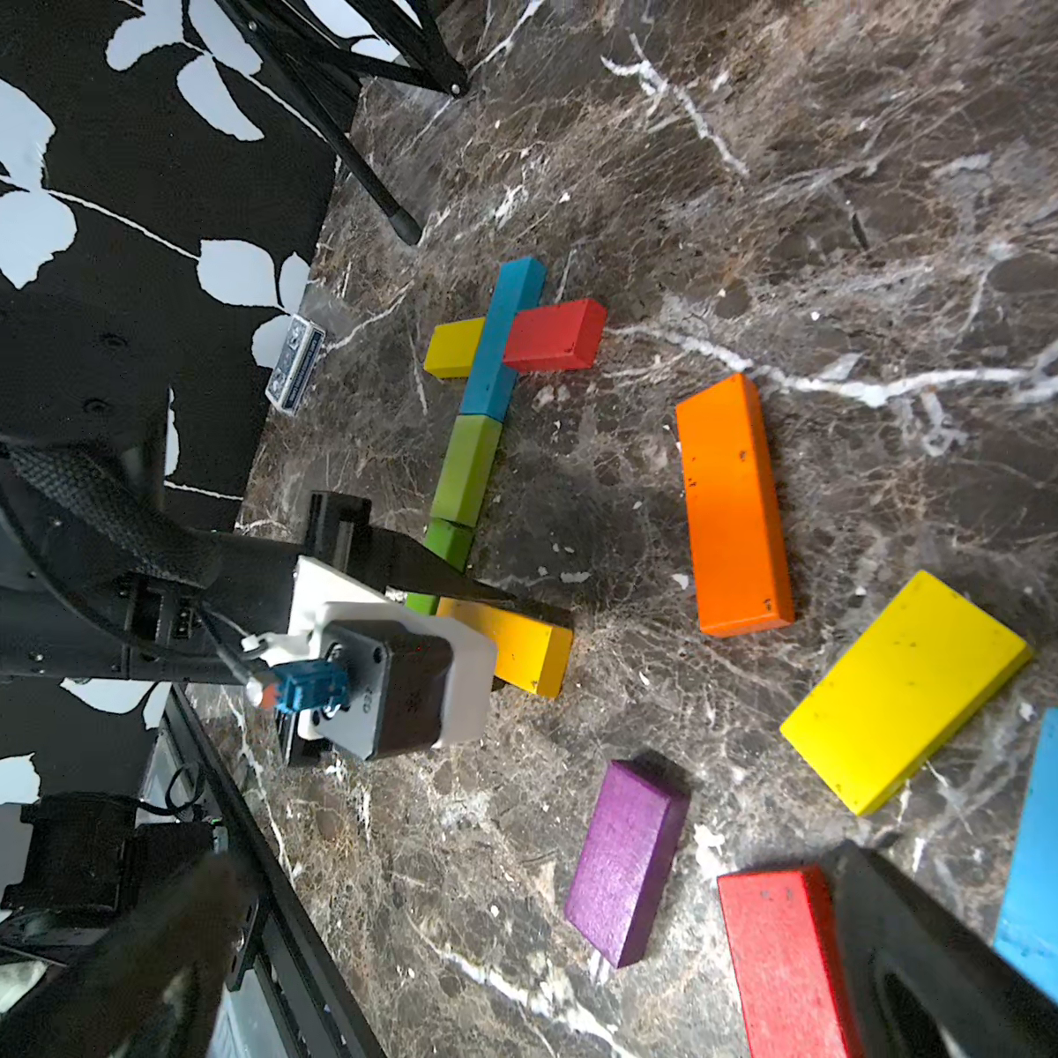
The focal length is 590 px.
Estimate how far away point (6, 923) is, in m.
0.384
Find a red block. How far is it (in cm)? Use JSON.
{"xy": [779, 962], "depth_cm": 16.9}
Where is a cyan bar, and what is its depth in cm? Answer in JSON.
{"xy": [497, 331], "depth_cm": 35.2}
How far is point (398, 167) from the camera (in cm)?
57.4
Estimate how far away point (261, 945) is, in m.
0.425
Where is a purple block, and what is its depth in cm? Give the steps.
Position in the image: (625, 860)
Opposite edges: (584, 844), (670, 871)
Size in pixels = √((670 - 584)² + (871 - 844)²) = 90 px
Real size ≈ 3.2 cm
Distance from the camera = focal length · real size / size in pixels = 590 · 3.2 / 90 = 21.0 cm
